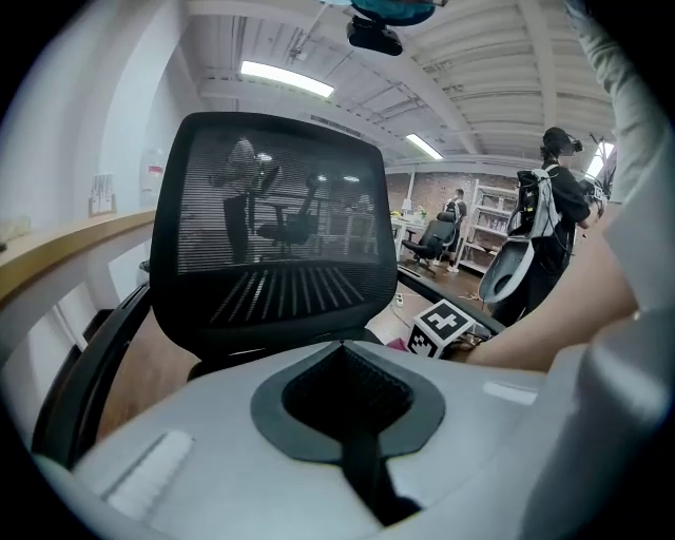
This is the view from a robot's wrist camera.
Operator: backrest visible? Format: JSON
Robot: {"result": true}
